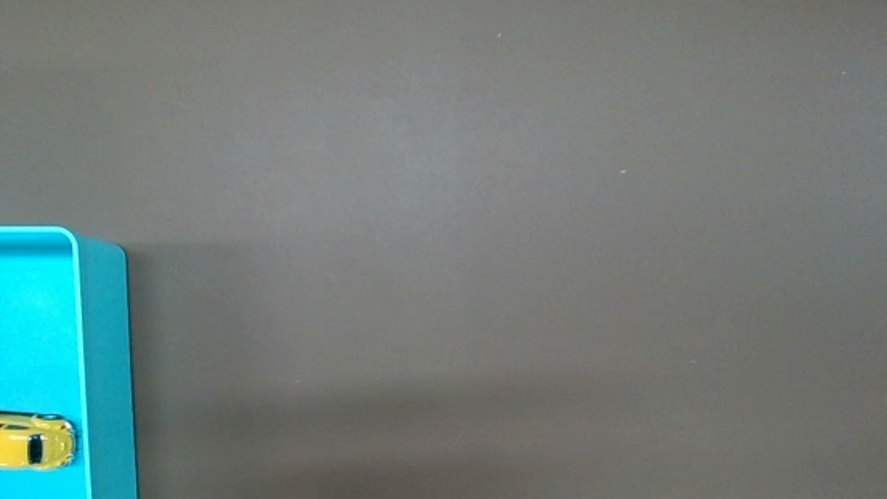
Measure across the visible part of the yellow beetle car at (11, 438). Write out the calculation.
True size ≈ 4.7 cm
Edges: (9, 467), (14, 413)
Apparent size = √((14 - 9)² + (467 - 413)²) = 54 px
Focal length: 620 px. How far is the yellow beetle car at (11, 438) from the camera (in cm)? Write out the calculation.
Distance = focal length · true size / apparent size = 620 · 4.7 / 54 = 54.0 cm
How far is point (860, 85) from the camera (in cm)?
50.7
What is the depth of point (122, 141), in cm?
52.3
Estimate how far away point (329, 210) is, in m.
0.528
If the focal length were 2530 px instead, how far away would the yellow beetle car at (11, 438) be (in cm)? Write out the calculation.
Distance = focal length · true size / apparent size = 2530 · 4.7 / 54 = 220.2 cm
